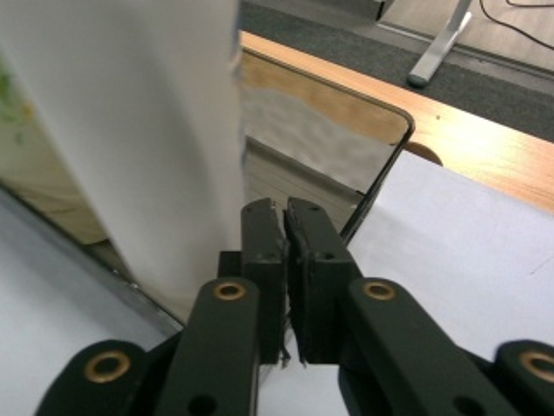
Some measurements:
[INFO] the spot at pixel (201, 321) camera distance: 6.1 cm
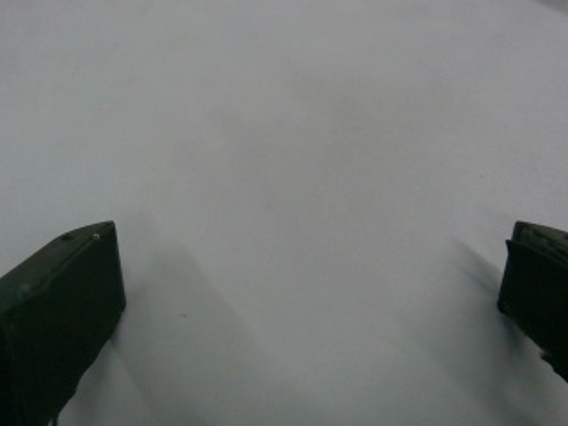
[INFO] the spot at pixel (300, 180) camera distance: 11.2 cm
